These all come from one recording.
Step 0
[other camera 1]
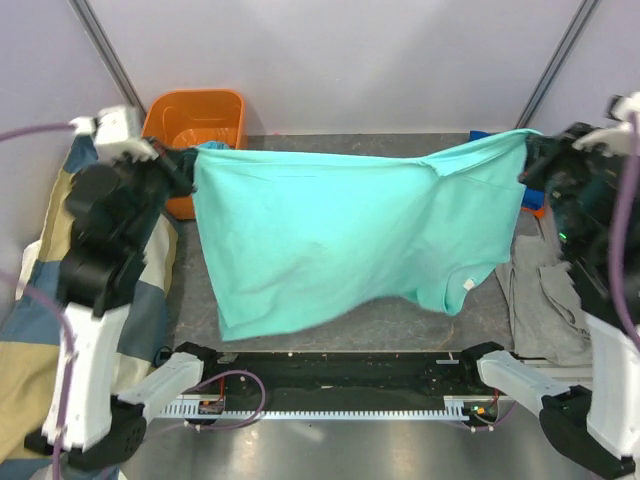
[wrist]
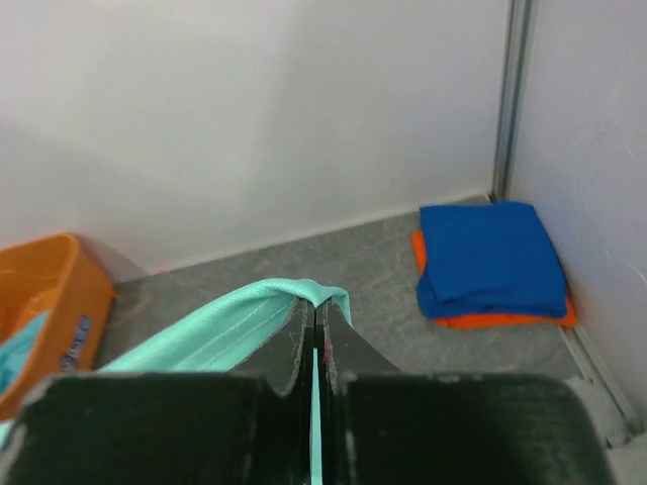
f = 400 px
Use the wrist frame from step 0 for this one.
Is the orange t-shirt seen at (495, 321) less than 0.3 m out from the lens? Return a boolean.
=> false
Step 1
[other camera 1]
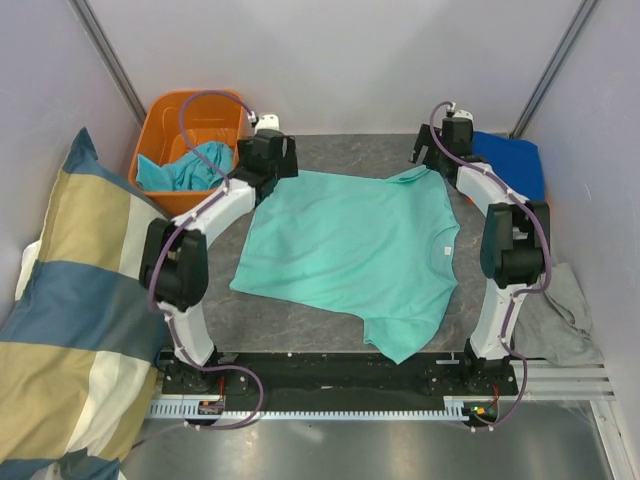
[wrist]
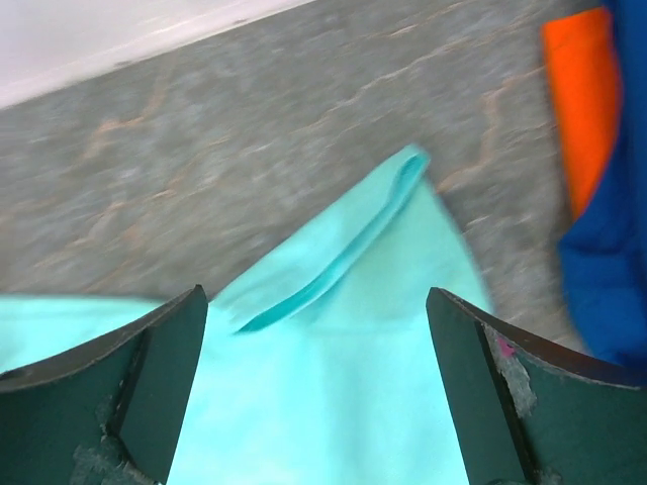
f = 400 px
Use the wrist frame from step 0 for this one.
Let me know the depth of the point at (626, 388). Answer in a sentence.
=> The estimated depth of the point at (626, 388) from the camera is 0.542 m.
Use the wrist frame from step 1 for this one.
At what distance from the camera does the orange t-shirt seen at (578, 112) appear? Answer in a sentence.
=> The camera sees the orange t-shirt seen at (578, 112) at a depth of 0.215 m.
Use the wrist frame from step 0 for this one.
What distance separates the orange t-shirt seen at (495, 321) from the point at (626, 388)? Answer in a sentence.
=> The real-world distance between the orange t-shirt seen at (495, 321) and the point at (626, 388) is approximately 0.185 m.
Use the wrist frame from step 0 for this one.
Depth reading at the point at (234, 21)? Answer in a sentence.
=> The depth of the point at (234, 21) is 0.558 m.
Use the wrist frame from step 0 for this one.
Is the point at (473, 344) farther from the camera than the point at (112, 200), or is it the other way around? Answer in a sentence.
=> Comparing how far the point at (473, 344) and the point at (112, 200) are from the camera, the farther is the point at (112, 200).
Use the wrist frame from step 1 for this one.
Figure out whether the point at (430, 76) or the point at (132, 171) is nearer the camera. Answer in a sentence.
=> Of the point at (132, 171) and the point at (430, 76), the camera is closer to the point at (430, 76).
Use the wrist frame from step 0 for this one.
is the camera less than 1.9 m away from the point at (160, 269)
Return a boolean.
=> true
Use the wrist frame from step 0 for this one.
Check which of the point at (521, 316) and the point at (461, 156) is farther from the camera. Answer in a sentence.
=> In terms of distance to the camera, between the point at (521, 316) and the point at (461, 156) the larger belongs to the point at (461, 156).
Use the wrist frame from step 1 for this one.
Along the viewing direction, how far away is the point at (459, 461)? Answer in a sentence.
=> The distance from the camera to the point at (459, 461) is 0.231 m.
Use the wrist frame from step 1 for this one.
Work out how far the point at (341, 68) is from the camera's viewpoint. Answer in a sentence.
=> Looking through the camera, the point at (341, 68) is about 0.269 m away.
